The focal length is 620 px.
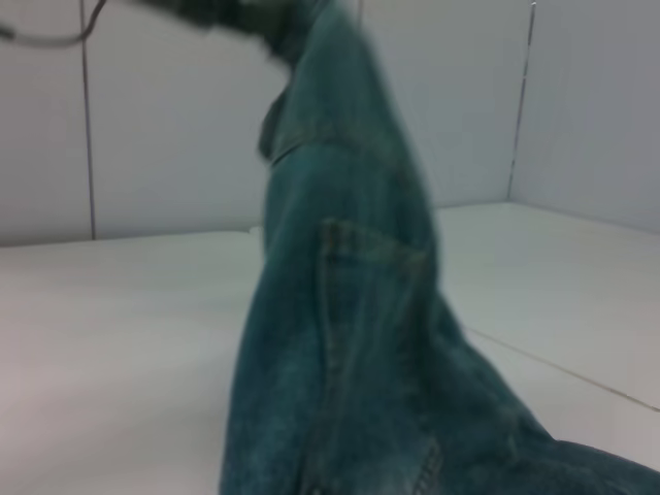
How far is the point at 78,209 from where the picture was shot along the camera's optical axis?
2.530 feet

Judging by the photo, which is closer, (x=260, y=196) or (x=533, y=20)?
(x=260, y=196)

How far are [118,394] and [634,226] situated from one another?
3.012 feet

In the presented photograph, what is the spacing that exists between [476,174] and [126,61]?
650 millimetres

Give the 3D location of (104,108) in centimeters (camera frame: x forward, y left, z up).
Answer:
(75.4, 27.8, 16.8)

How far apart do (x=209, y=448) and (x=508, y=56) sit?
3.134ft

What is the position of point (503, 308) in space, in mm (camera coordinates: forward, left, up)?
(624, -166, -60)

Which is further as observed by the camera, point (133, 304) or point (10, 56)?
point (10, 56)

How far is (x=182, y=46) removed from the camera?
0.784 m

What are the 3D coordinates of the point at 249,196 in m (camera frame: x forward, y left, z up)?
(0.896, 0.126, 0.075)

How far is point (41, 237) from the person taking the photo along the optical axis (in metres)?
0.756

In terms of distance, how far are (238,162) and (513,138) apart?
562 mm

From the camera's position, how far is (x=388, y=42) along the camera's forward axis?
95.5 centimetres

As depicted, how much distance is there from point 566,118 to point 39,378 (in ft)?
3.170

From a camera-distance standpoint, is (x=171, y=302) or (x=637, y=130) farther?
(x=637, y=130)

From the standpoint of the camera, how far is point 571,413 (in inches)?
16.50

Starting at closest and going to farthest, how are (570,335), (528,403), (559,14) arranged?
1. (528,403)
2. (570,335)
3. (559,14)

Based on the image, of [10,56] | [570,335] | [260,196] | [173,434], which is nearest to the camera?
[173,434]

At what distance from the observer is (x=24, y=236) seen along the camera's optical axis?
2.445 feet

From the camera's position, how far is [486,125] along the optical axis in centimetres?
112.5

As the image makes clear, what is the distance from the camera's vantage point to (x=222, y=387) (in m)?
0.422

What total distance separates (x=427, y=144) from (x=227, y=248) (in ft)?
1.421

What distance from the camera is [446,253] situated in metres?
0.840
